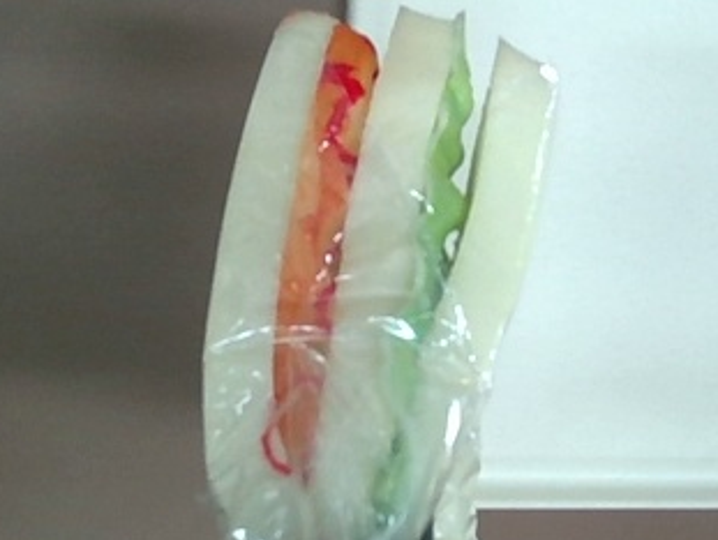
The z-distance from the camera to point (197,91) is 0.333 metres.
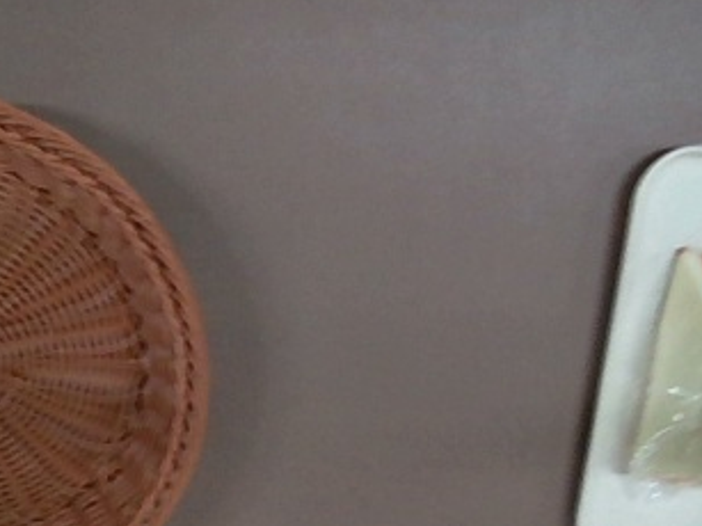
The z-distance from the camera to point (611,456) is 0.558 metres.
